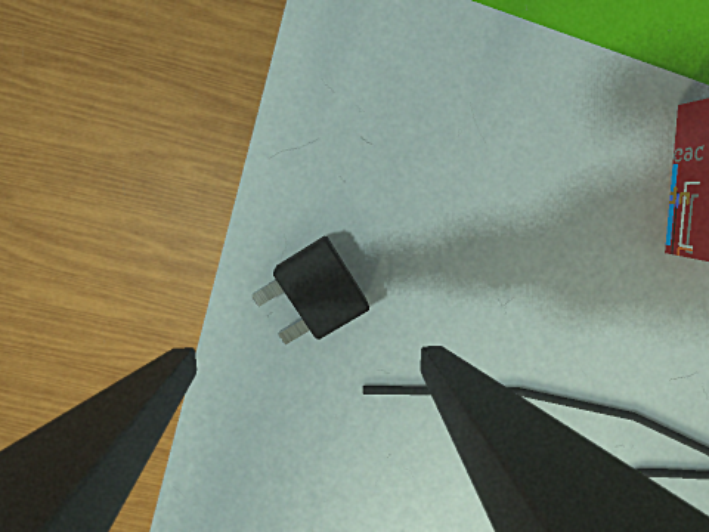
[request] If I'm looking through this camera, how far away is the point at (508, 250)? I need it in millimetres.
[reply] The point at (508, 250) is at a depth of 187 millimetres.
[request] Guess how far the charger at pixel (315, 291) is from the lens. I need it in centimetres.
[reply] The charger at pixel (315, 291) lies at roughly 17 centimetres from the camera.
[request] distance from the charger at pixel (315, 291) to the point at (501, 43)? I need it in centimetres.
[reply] The distance of the charger at pixel (315, 291) from the point at (501, 43) is about 13 centimetres.
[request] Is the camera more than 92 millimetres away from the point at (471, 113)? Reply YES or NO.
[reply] YES.
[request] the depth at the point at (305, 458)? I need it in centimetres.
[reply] Relative to the camera, the point at (305, 458) sits at a depth of 20 centimetres.
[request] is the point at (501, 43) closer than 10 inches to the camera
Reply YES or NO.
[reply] YES.
